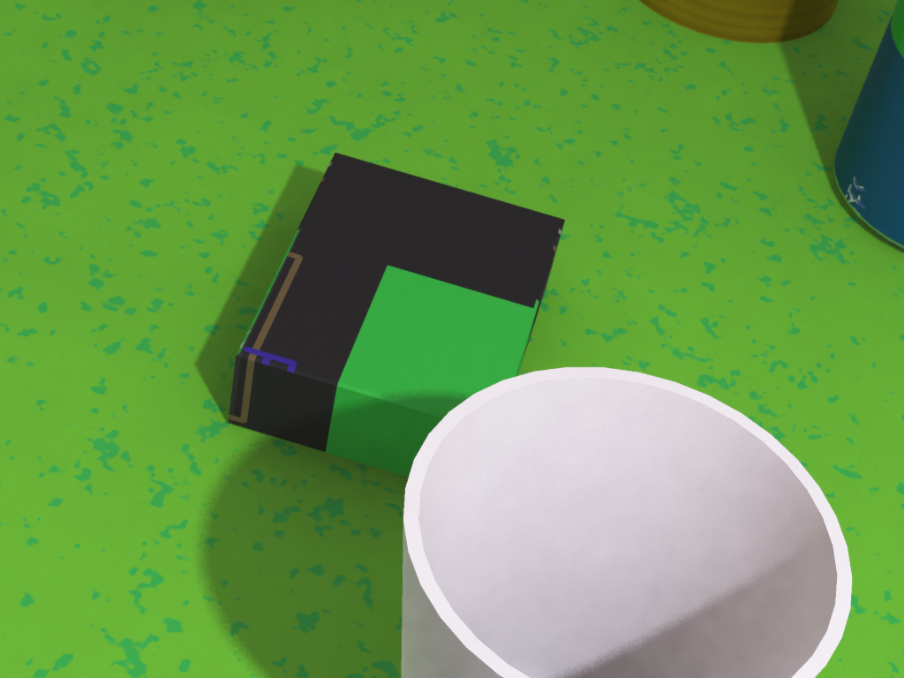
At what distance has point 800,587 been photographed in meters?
0.37

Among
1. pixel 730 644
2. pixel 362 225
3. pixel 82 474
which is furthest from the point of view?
pixel 362 225

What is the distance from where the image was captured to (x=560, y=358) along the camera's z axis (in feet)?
1.72

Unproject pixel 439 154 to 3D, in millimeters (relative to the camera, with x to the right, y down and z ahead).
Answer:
(-4, -59, 581)

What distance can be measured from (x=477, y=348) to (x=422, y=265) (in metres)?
0.03

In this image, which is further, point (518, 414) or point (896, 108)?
point (896, 108)

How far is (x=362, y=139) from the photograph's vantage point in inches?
22.85

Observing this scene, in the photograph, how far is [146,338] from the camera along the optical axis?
19.83 inches

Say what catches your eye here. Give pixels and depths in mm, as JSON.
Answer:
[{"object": "box", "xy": [390, 313], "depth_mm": 487}]

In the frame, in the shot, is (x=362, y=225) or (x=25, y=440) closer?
(x=25, y=440)

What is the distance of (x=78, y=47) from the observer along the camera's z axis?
1.933ft

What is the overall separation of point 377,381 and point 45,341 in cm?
9.7

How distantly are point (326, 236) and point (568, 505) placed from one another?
0.437ft

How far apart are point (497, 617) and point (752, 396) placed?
13.8cm

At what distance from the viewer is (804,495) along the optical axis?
1.221ft

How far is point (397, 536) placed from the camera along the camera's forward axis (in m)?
0.47

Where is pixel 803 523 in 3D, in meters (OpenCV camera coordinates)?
(0.072, 0.038, 0.372)

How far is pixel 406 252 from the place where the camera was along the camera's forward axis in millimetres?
505
